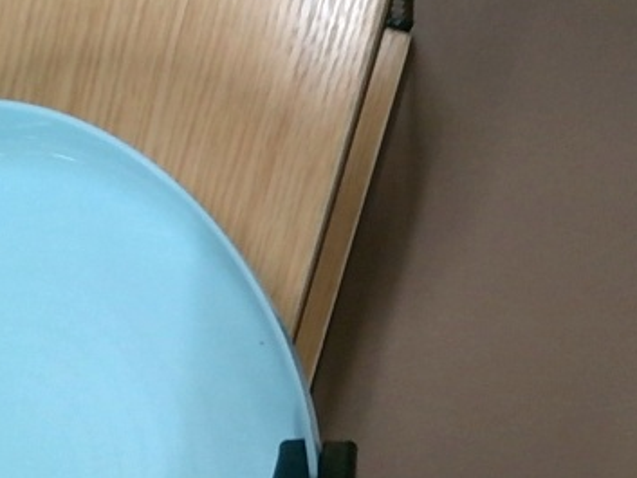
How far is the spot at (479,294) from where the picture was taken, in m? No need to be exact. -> 0.35m
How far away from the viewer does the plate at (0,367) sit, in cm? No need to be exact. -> 19cm
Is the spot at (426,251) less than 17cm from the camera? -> no
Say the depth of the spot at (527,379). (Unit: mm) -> 351mm
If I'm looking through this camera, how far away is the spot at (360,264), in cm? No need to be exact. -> 35cm
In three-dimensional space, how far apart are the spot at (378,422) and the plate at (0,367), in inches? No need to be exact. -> 9in
